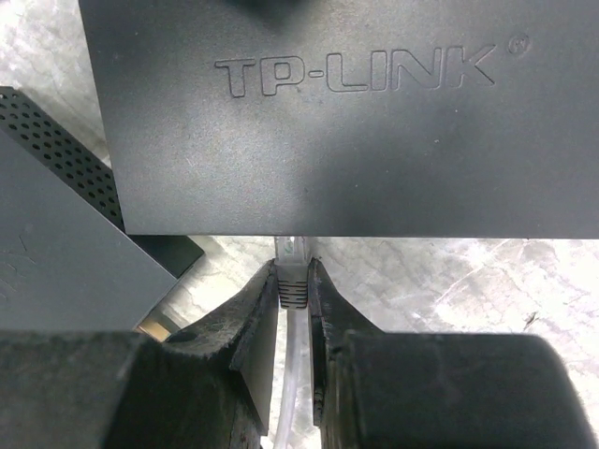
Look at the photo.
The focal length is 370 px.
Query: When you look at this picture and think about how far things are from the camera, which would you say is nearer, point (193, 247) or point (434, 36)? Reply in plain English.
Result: That would be point (434, 36).
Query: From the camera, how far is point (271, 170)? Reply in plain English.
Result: The depth is 11.5 centimeters.
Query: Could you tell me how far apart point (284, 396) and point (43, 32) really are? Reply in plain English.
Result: ~18.0 centimeters
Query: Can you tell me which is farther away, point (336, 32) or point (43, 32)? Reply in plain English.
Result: Point (43, 32), it's more distant.
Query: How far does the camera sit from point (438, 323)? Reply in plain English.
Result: The depth is 15.1 centimeters.
